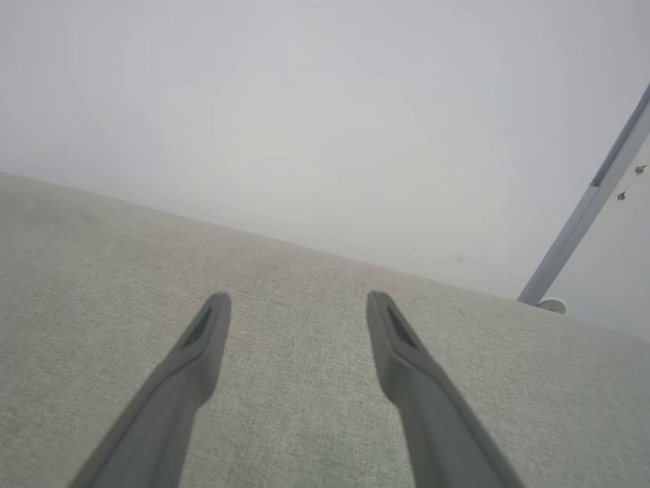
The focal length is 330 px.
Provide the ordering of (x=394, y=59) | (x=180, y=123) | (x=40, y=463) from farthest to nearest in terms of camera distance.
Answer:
(x=180, y=123)
(x=394, y=59)
(x=40, y=463)

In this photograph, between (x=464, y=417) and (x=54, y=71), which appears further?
(x=54, y=71)

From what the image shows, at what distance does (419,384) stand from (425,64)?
39.6 cm

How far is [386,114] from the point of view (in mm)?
415

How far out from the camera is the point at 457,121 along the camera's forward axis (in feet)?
1.348

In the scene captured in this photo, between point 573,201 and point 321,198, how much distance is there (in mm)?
316

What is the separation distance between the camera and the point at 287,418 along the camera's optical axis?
0.588 feet

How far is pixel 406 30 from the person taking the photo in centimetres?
36.9

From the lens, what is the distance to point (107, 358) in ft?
0.595

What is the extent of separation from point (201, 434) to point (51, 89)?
21.14 inches

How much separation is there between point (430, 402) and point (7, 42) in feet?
2.147

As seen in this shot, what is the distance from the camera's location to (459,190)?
45.3 cm

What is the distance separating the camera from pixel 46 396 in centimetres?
15.5

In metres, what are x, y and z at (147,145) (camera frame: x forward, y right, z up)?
(0.464, -0.260, 0.144)

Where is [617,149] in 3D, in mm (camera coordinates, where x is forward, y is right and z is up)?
(456, 375, 122)

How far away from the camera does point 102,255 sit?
26.0 cm

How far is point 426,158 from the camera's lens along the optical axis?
1.433 feet

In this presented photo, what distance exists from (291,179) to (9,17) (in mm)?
441

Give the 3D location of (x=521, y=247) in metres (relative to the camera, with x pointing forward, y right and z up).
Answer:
(0.484, 0.266, -0.005)

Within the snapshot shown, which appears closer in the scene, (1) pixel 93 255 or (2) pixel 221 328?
(2) pixel 221 328

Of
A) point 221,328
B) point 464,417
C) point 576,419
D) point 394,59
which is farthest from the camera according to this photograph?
point 394,59

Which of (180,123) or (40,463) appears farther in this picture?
(180,123)

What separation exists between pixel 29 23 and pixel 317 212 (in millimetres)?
466
